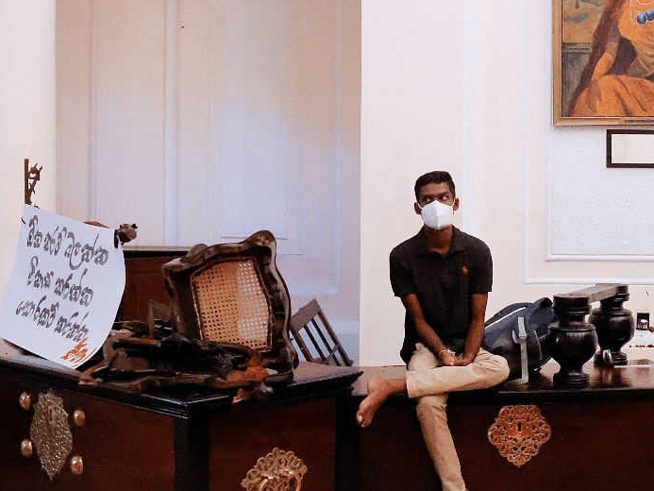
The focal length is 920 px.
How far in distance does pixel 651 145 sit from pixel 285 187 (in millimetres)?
2968

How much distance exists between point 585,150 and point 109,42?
3.96m

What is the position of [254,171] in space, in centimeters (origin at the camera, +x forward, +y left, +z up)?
(729, 56, 58)

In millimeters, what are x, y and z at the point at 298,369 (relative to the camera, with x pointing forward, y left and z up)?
(3711, 110, -497)

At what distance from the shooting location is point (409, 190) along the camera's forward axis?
17.4ft

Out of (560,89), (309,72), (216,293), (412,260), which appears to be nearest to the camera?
(216,293)

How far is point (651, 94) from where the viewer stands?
17.3ft

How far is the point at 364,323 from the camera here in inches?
211

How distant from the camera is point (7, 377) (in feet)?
13.2

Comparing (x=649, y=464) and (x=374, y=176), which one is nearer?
(x=649, y=464)

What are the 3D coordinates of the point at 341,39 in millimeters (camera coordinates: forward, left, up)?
(7089, -113, 1585)

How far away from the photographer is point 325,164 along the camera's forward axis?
7200 millimetres

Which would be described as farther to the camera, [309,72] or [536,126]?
[309,72]

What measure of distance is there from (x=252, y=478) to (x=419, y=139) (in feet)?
8.35

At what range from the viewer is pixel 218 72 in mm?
7258

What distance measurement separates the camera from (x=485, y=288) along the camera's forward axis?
4.13 m

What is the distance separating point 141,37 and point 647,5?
3950 millimetres

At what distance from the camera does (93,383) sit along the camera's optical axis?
342cm

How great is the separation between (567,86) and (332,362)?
7.05 ft

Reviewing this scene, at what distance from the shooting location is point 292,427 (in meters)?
3.46

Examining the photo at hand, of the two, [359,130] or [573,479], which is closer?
[573,479]

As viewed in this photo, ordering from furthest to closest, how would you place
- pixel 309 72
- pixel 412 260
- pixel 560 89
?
pixel 309 72, pixel 560 89, pixel 412 260

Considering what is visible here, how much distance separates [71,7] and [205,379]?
5.07 metres
